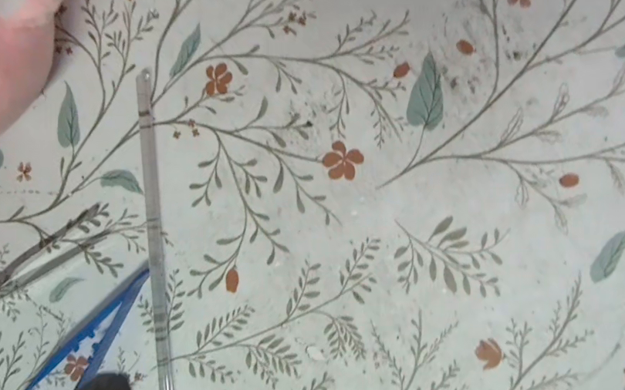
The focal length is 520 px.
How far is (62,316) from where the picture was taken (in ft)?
1.023

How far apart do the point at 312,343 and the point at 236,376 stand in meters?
0.043

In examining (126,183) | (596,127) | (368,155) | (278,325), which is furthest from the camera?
(126,183)

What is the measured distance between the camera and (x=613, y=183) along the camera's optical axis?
8.21 inches

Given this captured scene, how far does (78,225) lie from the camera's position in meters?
0.302

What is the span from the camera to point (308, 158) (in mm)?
254

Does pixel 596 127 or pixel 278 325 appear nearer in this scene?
pixel 596 127

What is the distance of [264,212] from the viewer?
266 millimetres

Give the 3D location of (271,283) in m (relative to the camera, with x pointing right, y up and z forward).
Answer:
(-0.018, -0.038, 0.268)

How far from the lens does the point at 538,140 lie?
21.7 centimetres

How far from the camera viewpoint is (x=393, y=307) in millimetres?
248

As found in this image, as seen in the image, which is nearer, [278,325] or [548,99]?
[548,99]

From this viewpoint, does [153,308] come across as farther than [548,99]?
Yes

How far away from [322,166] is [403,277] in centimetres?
6.2

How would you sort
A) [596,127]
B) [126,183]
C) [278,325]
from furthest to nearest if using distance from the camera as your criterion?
[126,183]
[278,325]
[596,127]

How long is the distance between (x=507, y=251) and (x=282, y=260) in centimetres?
10.7

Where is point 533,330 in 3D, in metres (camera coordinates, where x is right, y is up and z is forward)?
(0.098, -0.055, 0.228)

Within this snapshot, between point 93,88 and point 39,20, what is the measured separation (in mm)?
51

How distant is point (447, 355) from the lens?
0.794 feet

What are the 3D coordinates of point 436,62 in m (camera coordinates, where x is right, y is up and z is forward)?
(0.057, 0.057, 0.228)

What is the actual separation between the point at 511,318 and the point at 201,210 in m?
0.157

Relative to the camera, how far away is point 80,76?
0.961 ft

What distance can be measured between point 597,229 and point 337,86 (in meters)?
0.131
